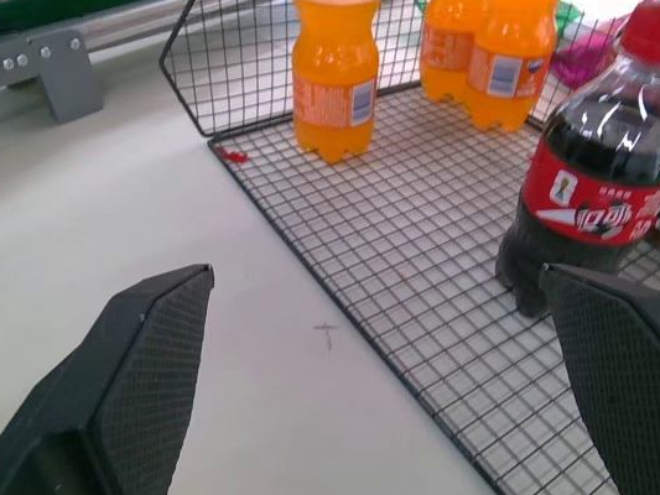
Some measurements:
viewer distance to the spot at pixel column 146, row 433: 69 mm
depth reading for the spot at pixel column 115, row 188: 356 mm
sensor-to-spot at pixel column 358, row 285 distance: 292 mm
